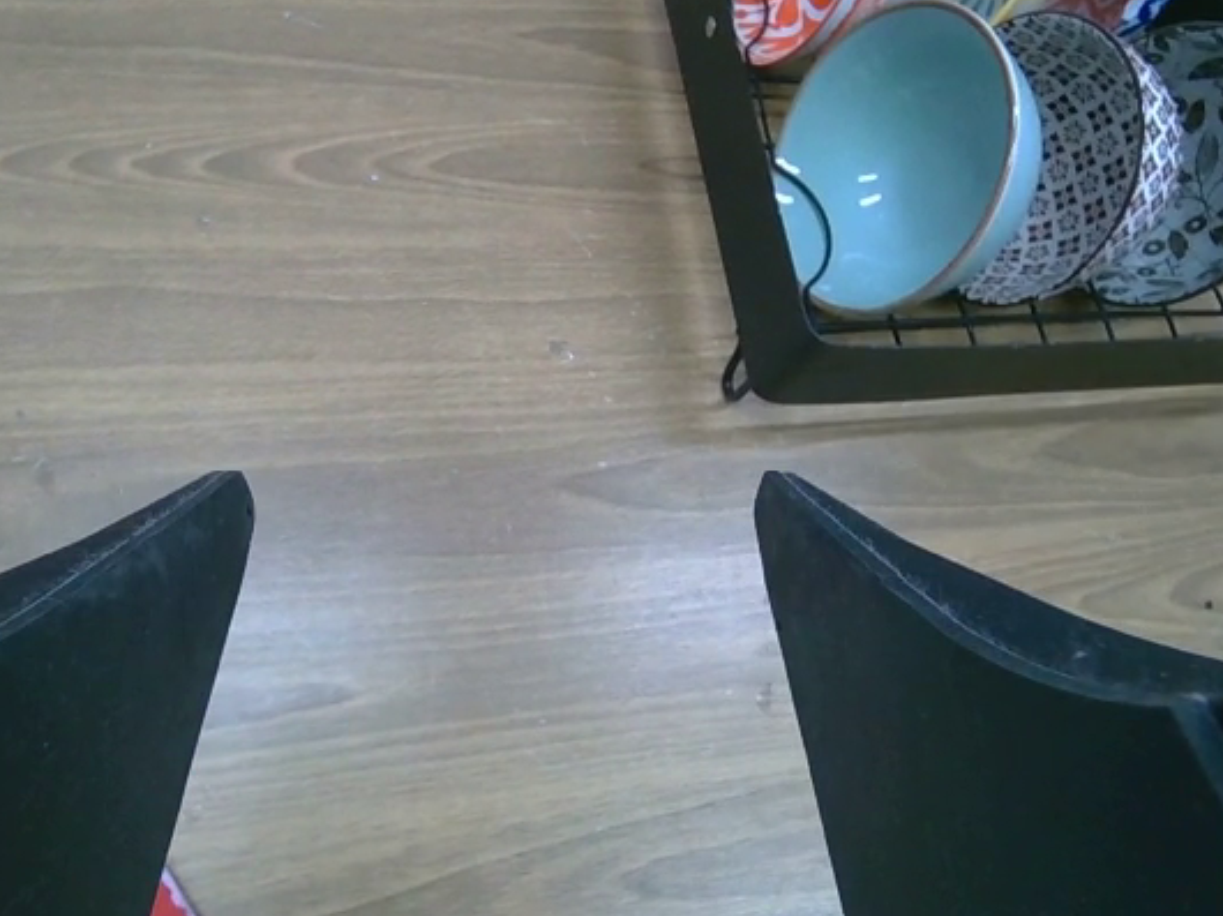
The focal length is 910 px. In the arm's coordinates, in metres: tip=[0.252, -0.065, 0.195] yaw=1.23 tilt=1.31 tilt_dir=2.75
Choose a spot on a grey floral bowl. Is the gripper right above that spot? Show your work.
Grey floral bowl: at (1212, 229)
Spot straight below the gripper: (424, 652)
Offset right in the picture ≈ 0.292 m
Offset up in the picture ≈ 0.153 m
Picture right, in the arm's axes = (cos(yaw), sin(yaw)) = (cos(1.23), sin(1.23)) = (0.334, 0.942)
Picture up, in the arm's axes = (-sin(yaw), cos(yaw)) = (-0.942, 0.334)
Move = offset right · picture right + offset up · picture up = 0.292 · (0.334, 0.942) + 0.153 · (-0.942, 0.334) = (-0.047, 0.326) m
Goal = tip + move = (0.252, -0.065) + (-0.047, 0.326) = (0.205, 0.261) m
Distance to move = √((-0.047)² + 0.326²) = 0.329 m
Lined up (within 0.02 m)? 0.329 ≥ 0.02, so no
